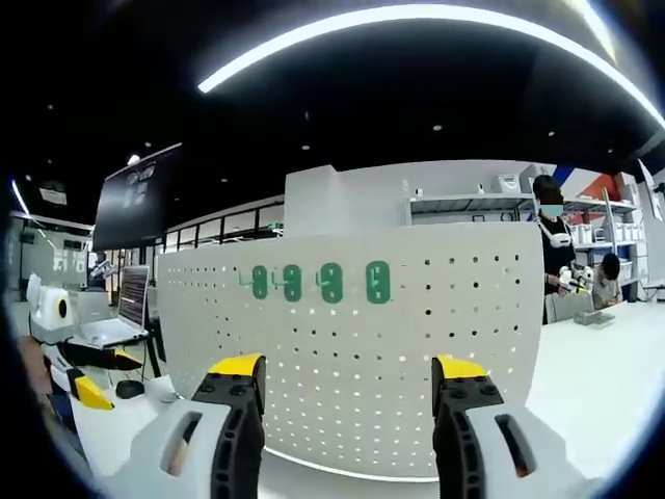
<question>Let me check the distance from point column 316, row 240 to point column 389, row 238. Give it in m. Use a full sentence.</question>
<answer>The estimated distance from point column 389, row 238 to point column 316, row 240 is 0.084 metres.</answer>
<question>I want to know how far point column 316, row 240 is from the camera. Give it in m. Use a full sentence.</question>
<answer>Point column 316, row 240 has a depth from the camera of 0.255 metres.</answer>
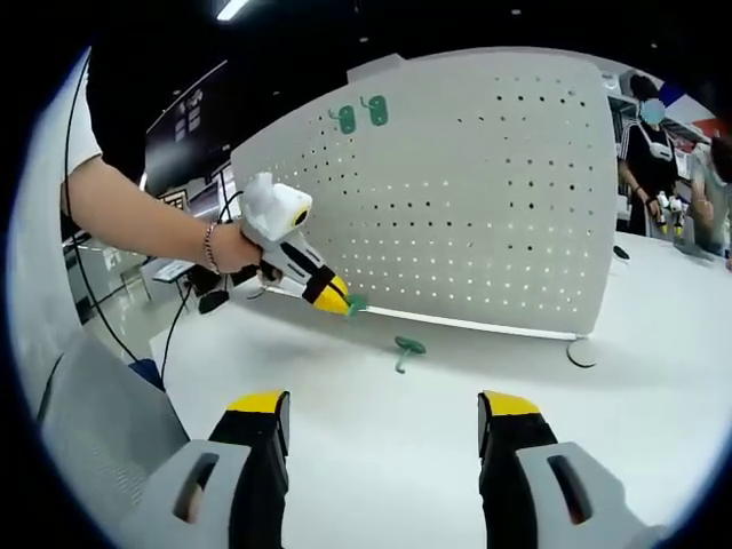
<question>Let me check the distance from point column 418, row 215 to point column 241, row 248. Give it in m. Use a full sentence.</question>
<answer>The estimated distance from point column 241, row 248 to point column 418, row 215 is 0.229 metres.</answer>
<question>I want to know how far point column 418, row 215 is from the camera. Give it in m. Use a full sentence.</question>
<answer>Point column 418, row 215 has a depth from the camera of 0.308 metres.</answer>
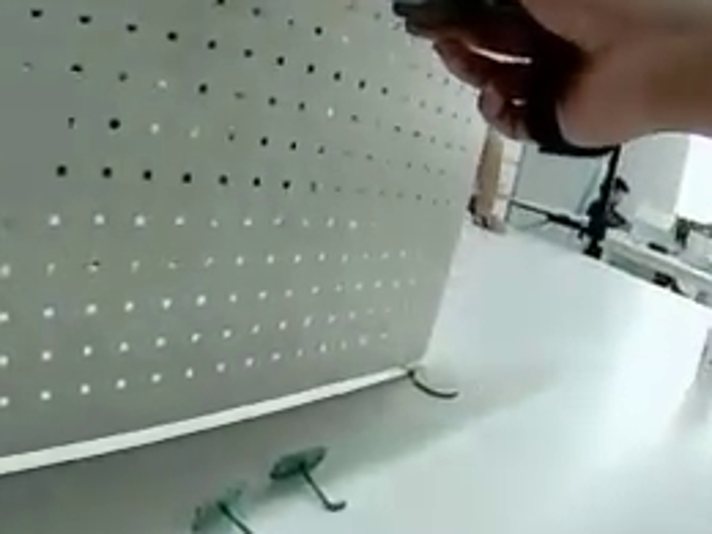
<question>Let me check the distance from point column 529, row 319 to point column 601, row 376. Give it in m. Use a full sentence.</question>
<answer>The estimated distance from point column 601, row 376 to point column 529, row 319 is 0.214 metres.</answer>
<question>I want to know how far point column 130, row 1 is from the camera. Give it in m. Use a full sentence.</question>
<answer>Point column 130, row 1 has a depth from the camera of 0.253 metres.</answer>
